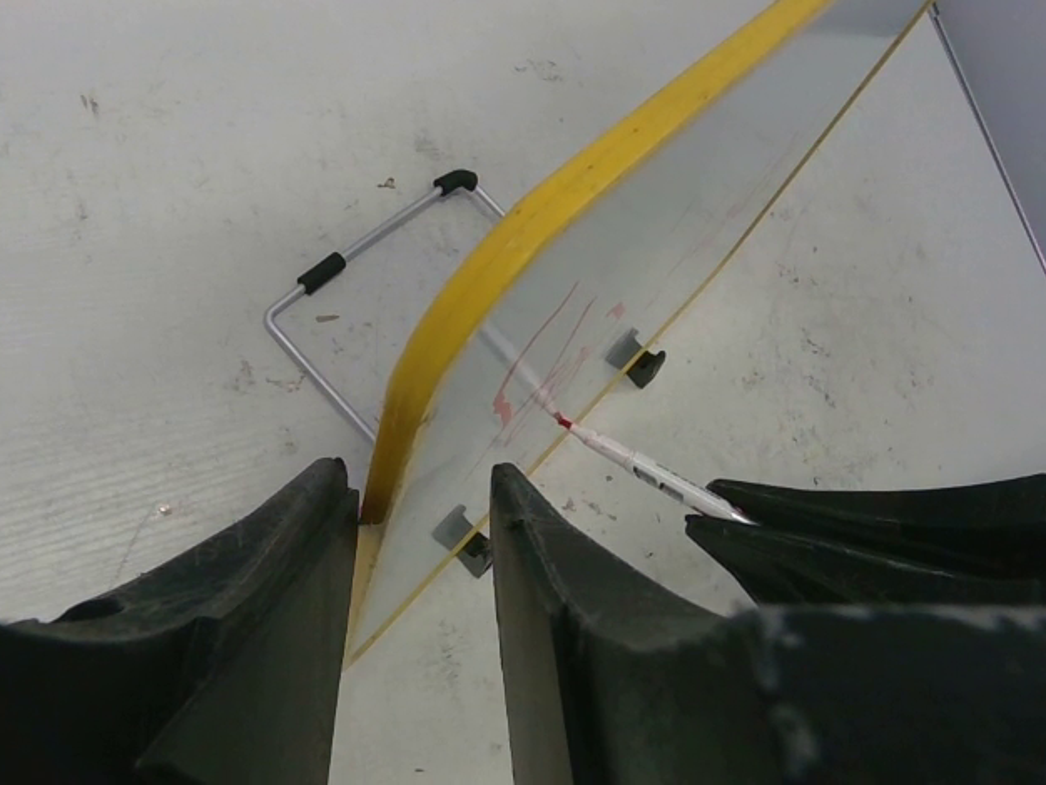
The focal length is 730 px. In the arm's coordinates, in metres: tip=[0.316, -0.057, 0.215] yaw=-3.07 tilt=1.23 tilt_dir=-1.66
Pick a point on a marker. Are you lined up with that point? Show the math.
Marker: at (699, 500)
Going straight down, the gripper lands at: (246, 556)
Gap right in the picture ≈ 0.169 m
Gap up in the picture ≈ 0.022 m
Picture right, in the arm's axes = (cos(yaw), sin(yaw)) = (cos(-3.07), sin(-3.07)) = (-0.997, -0.072)
Picture up, in the arm's axes = (-sin(yaw), cos(yaw)) = (0.072, -0.997)
Move = gap right * picture right + gap up * picture up = 0.169 * (-0.997, -0.072) + 0.022 * (0.072, -0.997) = (-0.167, -0.034) m
Target = tip + move = (0.316, -0.057) + (-0.167, -0.034) = (0.149, -0.091) m
Distance to move = sqrt((-0.167)^2 + (-0.034)^2) = 0.170 m
Lined up (within 0.02 m)? 0.170 >= 0.02, so no
